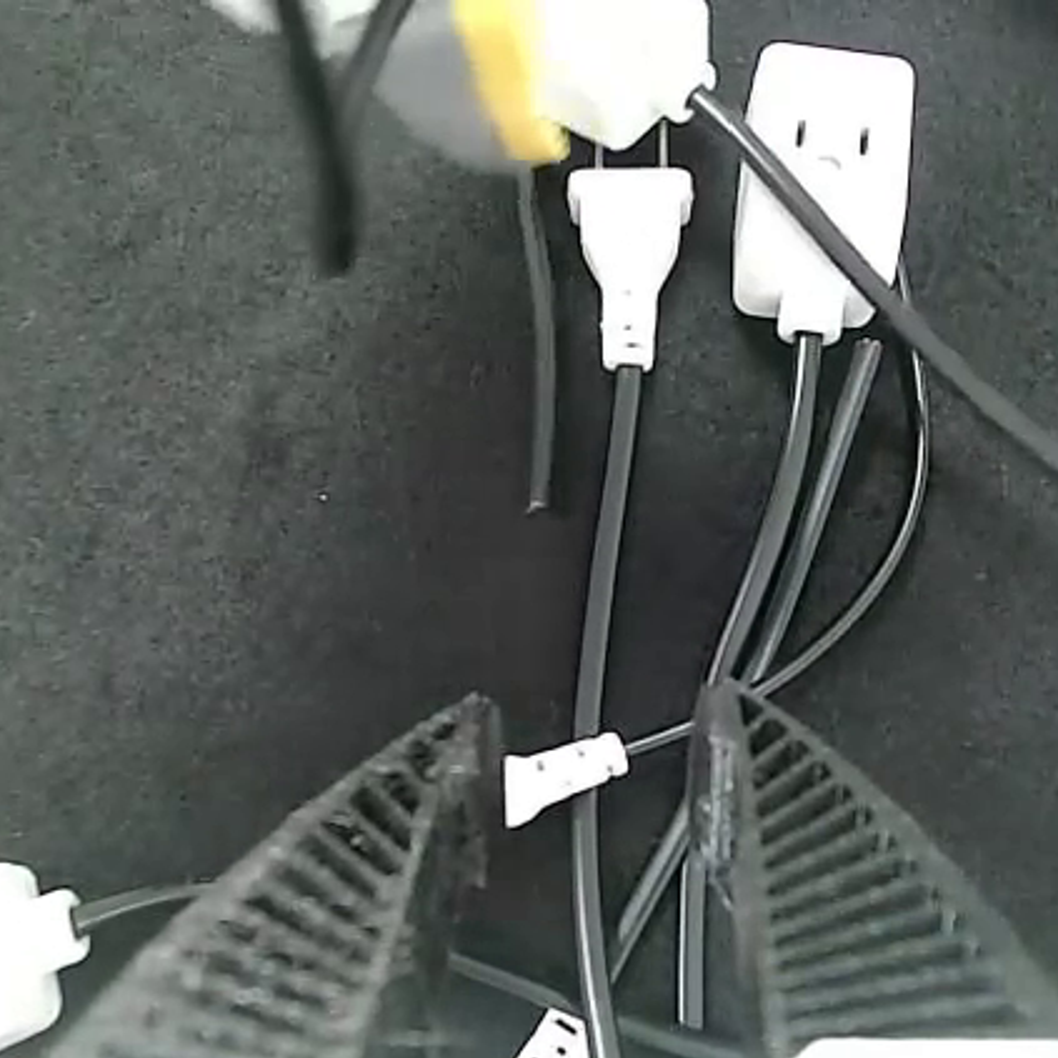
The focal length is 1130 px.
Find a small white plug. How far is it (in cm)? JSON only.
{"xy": [629, 211], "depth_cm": 21.3}
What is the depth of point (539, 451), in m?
0.214
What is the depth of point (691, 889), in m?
0.193
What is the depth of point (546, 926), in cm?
19.3
